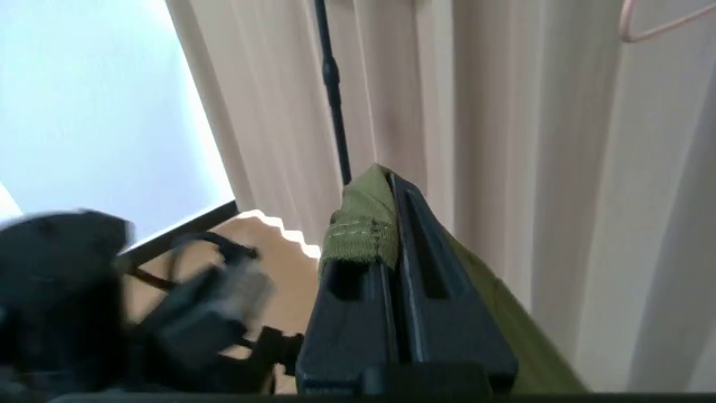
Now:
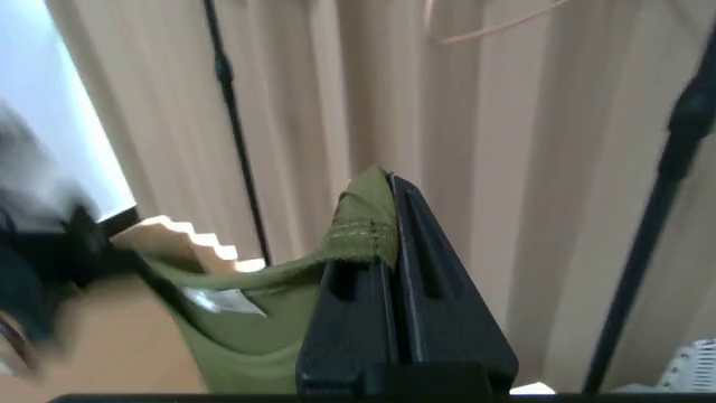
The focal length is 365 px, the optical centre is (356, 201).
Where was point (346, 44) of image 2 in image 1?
[459, 41]
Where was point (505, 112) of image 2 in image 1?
[648, 111]
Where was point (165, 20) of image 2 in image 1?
[273, 27]
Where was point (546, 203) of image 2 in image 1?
[697, 218]
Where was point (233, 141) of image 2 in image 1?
[330, 142]
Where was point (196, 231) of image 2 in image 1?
[285, 227]
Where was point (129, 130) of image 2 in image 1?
[233, 131]
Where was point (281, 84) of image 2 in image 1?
[386, 85]
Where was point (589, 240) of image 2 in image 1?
out of view
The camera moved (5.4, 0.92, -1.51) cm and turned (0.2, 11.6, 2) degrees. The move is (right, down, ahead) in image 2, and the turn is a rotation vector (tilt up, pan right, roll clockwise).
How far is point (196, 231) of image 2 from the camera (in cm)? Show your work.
In image 1: (285, 227)
Lens distortion: small
With the camera's turn undone = (285, 227) rotated by (-0.2, -11.6, -2) degrees = (205, 234)
Shift in x = 205 - 196 = 9 px, too small to triangulate
Estimated depth ≈ 131.0 cm
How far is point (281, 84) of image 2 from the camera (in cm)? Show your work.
In image 1: (386, 85)
Lens distortion: small
With the camera's turn undone = (386, 85) rotated by (-0.2, -11.6, -2) degrees = (308, 86)
Shift in x = 308 - 281 = 27 px
Pixels from centre = 308 - 356 = -48 px
Depth = (focal length · move right - pixels from centre · move ahead) / shift = (365 · 5.4 - (-48) · (-1.51)) / 27 = (1971 - 72.48) / 27 = 1898.52 / 27 = 70.3 cm
